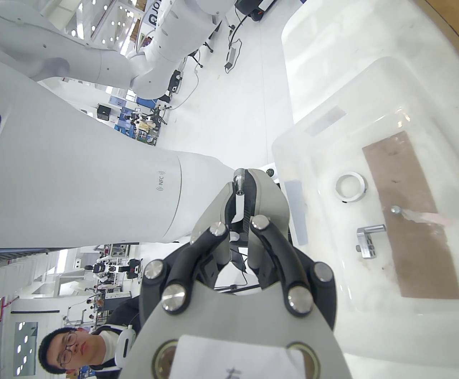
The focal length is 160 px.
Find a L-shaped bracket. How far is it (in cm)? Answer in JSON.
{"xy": [367, 238], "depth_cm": 23.7}
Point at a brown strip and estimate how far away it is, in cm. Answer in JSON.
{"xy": [411, 249], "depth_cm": 20.2}
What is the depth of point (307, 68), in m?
0.371
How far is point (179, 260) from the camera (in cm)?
7.0
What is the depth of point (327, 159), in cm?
30.5
